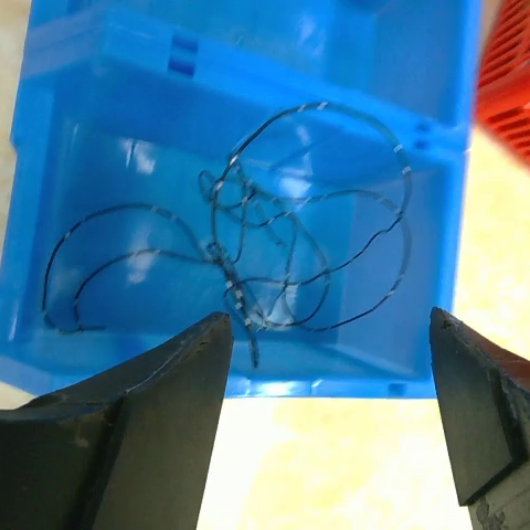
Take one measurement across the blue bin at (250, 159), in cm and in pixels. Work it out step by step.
Real span ~ 23.8 cm
Edges: (12, 194), (460, 199)
Apparent span = sqrt((460 - 12)**2 + (199 - 194)**2) = 448 px
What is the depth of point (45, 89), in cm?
20.8
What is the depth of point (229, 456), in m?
0.310
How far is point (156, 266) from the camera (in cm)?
28.4
